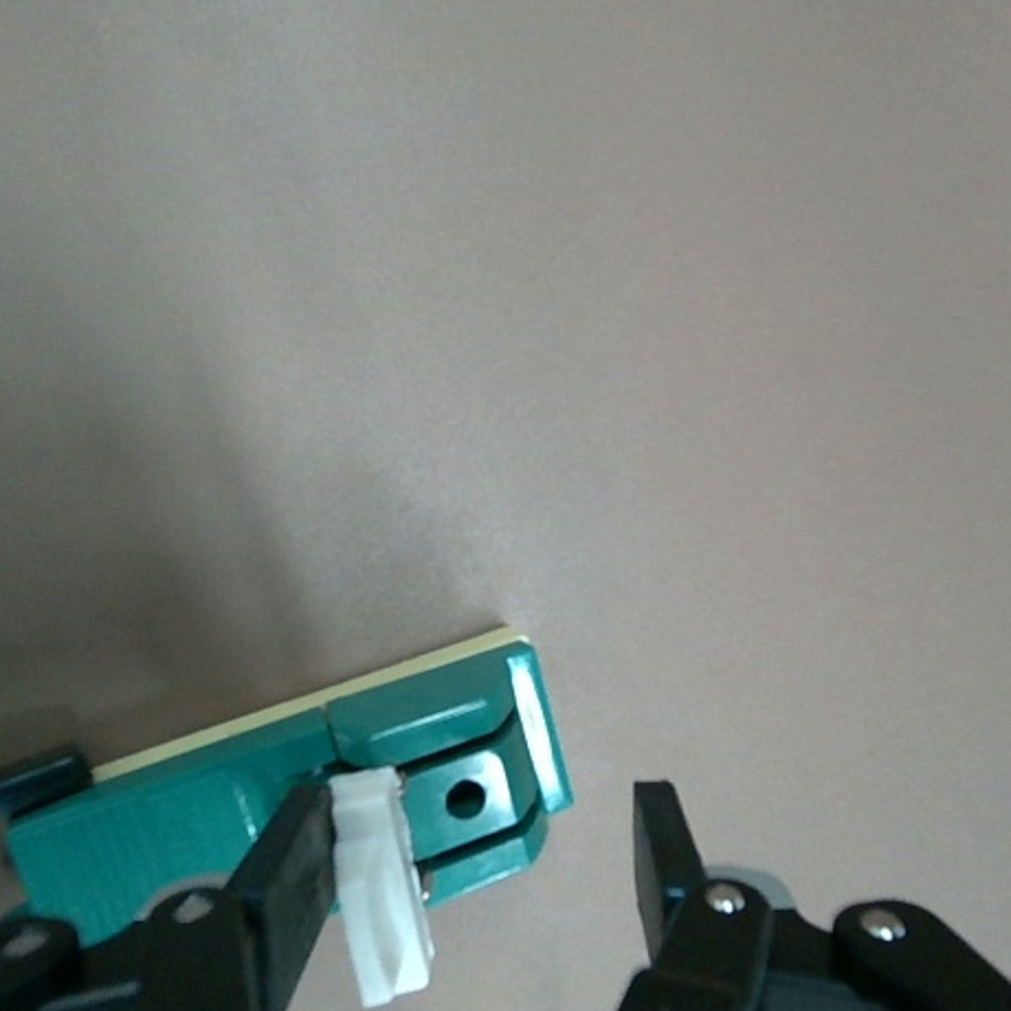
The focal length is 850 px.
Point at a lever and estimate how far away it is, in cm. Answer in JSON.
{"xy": [383, 904], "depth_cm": 14.2}
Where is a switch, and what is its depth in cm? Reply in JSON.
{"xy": [225, 814], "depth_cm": 18.2}
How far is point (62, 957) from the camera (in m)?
0.11
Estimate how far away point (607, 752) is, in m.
0.24
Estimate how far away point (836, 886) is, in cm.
26.6
